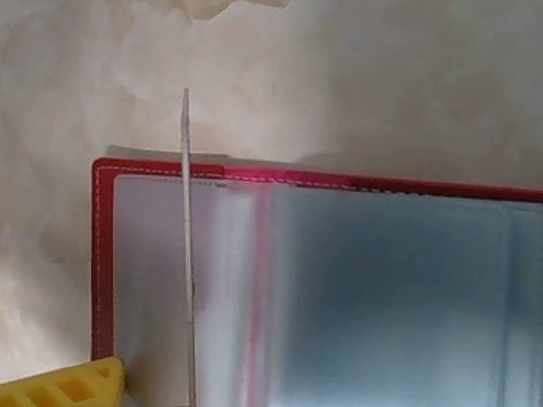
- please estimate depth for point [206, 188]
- The camera is 0.179 m from point [206, 188].
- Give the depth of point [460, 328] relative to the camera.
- The camera is 0.132 m from point [460, 328].
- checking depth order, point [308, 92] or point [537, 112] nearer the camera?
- It looks like point [537, 112] is nearer.
